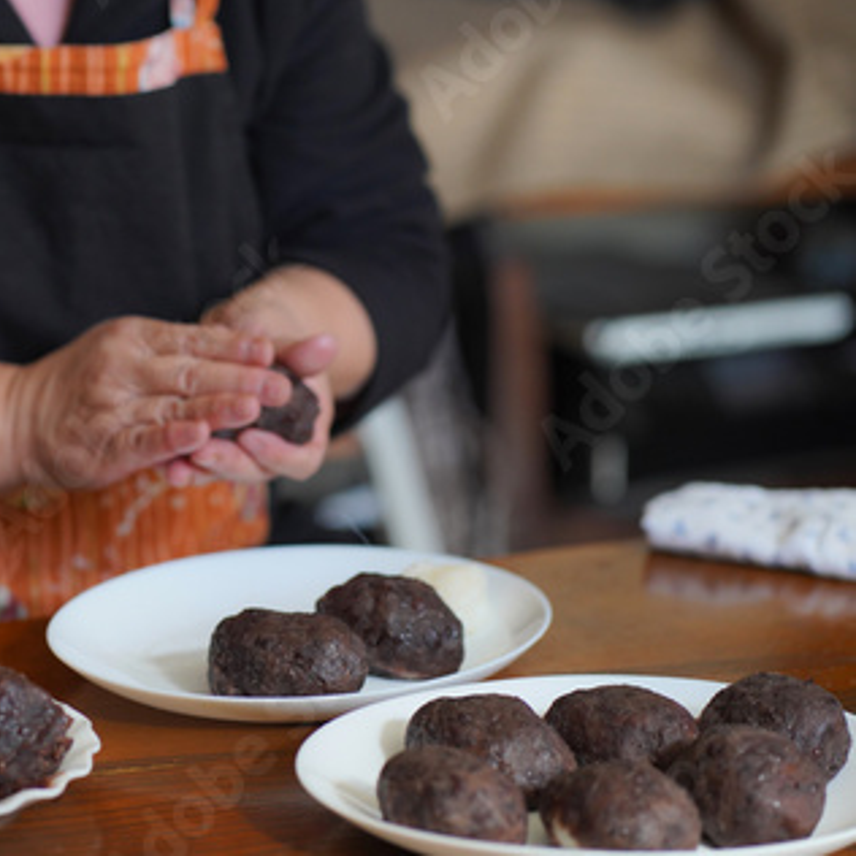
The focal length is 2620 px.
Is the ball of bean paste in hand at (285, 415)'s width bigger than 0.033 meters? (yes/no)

Yes.

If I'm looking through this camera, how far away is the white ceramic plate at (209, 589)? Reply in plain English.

The range from the camera to the white ceramic plate at (209, 589) is 1.36 meters.

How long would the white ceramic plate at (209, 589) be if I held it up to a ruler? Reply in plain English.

Physically, the white ceramic plate at (209, 589) is about 0.25 meters in length.

